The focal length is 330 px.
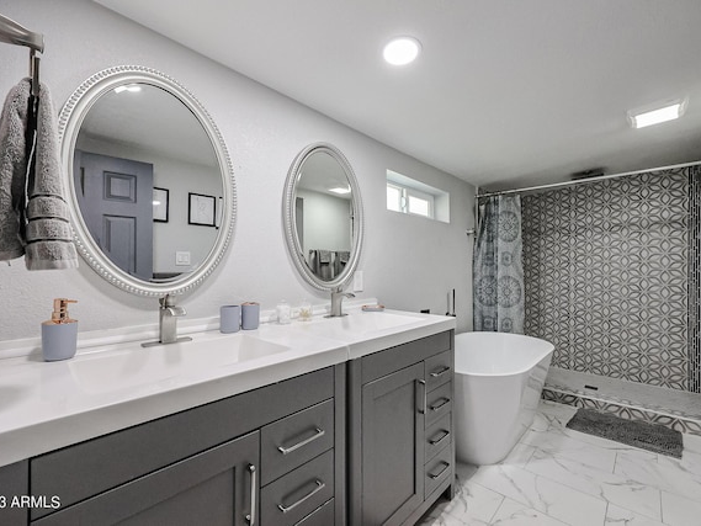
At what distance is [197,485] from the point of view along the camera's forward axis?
829 millimetres

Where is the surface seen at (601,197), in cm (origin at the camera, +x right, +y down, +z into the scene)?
(273, -71, 346)

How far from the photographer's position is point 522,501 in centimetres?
173

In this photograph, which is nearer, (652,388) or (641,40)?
(641,40)

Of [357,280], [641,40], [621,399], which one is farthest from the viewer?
[621,399]

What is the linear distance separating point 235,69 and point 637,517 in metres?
2.95

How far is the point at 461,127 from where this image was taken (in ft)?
7.21

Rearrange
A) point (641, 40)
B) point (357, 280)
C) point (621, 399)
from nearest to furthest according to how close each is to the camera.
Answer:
point (641, 40) < point (357, 280) < point (621, 399)

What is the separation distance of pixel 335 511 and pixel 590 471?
1783 mm

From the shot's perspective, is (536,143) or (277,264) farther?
(536,143)

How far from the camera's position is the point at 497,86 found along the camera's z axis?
1703 millimetres

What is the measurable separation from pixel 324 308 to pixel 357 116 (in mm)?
1207

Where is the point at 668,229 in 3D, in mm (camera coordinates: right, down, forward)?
(3112, -325, 3092)

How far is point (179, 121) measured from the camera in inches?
56.8

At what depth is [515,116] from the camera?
203cm

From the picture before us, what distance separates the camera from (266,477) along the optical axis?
0.95 m

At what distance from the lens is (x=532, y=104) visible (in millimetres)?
1874

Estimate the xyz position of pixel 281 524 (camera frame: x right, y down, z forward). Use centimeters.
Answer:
(-20, 77, 98)

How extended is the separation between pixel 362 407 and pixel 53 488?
876 mm

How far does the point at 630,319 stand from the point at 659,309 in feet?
0.85

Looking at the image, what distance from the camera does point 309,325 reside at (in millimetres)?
1670

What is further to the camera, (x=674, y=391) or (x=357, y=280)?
(x=674, y=391)

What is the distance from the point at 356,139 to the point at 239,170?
0.96 m
